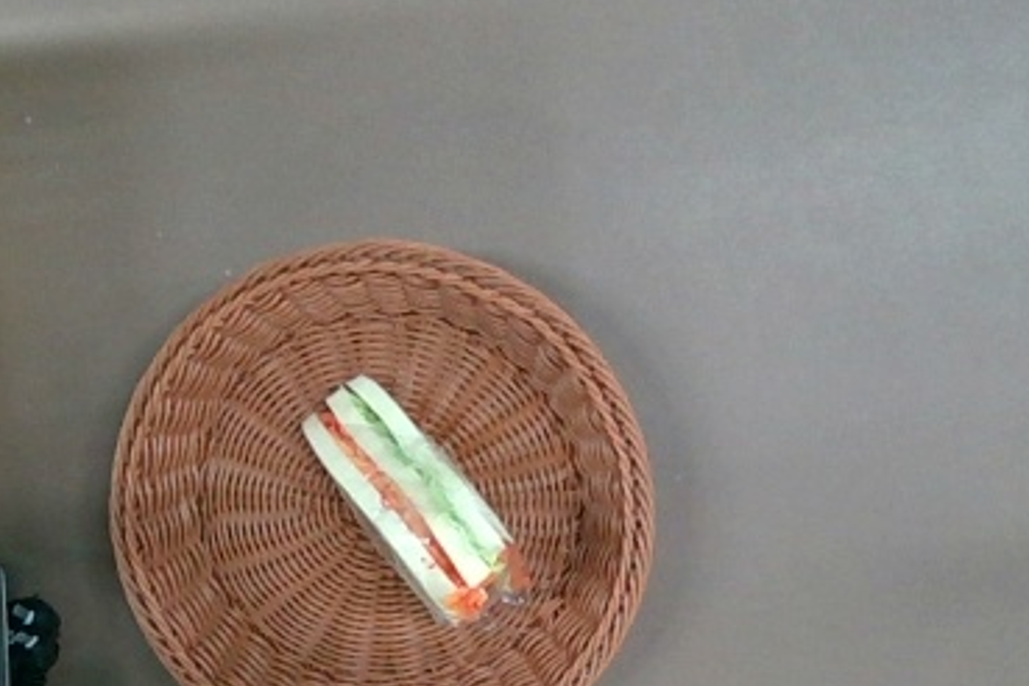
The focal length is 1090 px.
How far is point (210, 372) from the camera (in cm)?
58.8
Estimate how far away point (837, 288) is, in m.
0.60
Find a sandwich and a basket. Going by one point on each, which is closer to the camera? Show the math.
Sandwich: at (411, 500), depth ≈ 53.4 cm
Basket: at (218, 631), depth ≈ 62.0 cm
Compare the depths: 53.4 < 62.0
Closer to the camera: sandwich
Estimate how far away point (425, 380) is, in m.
0.60
